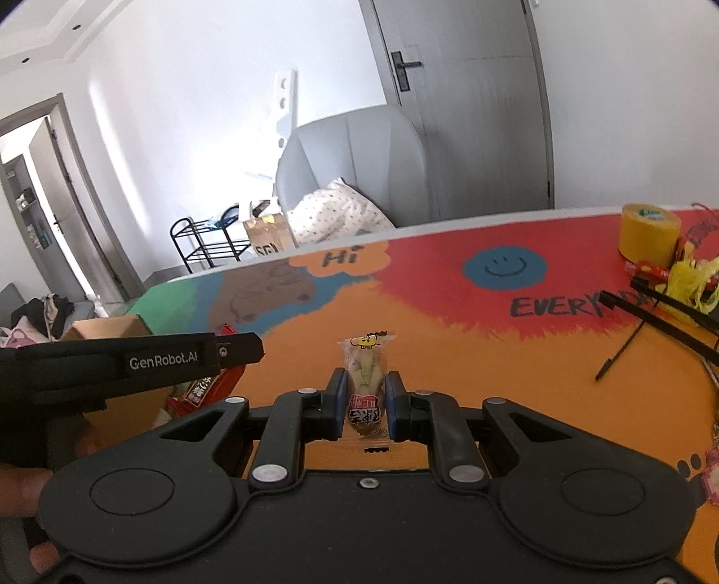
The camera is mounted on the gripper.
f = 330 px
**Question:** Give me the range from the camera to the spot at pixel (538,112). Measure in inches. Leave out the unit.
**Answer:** 58

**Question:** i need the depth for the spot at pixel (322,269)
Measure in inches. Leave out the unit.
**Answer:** 18

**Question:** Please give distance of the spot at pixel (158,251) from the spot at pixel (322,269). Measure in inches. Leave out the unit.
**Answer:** 109

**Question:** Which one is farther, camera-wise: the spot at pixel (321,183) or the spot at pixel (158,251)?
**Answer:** spot at pixel (158,251)

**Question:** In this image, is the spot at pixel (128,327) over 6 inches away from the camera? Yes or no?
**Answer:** yes

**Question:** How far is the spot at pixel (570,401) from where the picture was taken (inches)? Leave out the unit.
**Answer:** 8

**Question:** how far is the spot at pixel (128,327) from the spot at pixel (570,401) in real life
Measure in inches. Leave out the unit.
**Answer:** 15

